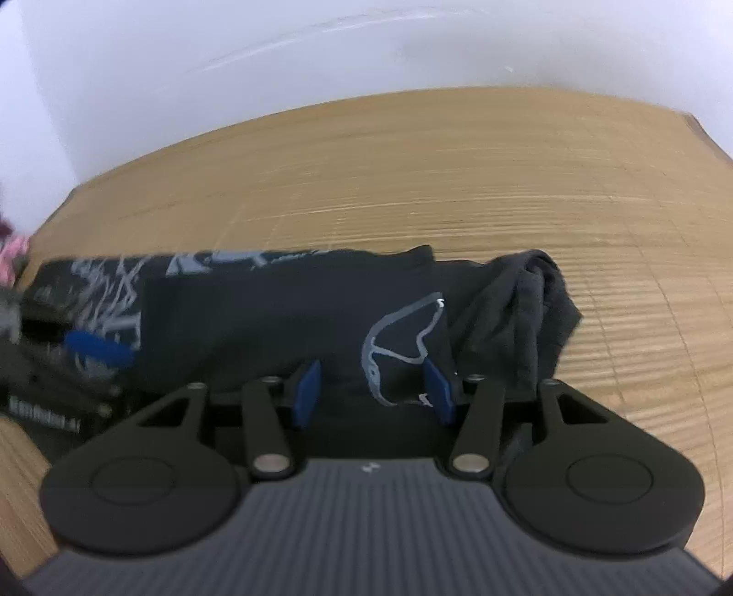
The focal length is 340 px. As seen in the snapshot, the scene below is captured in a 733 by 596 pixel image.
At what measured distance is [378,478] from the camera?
2.29 inches

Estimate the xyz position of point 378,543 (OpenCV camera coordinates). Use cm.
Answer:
(0.1, 3.4, 4.3)

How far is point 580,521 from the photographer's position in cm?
4.1

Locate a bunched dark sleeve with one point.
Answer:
(527, 312)

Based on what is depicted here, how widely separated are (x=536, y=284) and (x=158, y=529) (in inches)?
6.64

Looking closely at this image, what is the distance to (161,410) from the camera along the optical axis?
0.076m

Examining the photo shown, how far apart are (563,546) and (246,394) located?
0.087 metres

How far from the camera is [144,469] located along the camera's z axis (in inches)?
1.97

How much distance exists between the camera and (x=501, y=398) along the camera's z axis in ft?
0.294

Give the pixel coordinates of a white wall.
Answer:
[275,68]

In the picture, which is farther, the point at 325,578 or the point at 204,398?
the point at 204,398

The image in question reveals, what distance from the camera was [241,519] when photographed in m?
0.044

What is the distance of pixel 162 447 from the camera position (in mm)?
57

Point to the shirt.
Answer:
(275,298)

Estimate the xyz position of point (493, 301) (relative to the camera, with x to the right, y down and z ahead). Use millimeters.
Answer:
(56, -7, 154)

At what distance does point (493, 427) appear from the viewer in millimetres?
75

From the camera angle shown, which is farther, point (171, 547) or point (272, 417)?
point (272, 417)

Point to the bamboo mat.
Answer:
[458, 184]

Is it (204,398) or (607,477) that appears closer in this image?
(607,477)
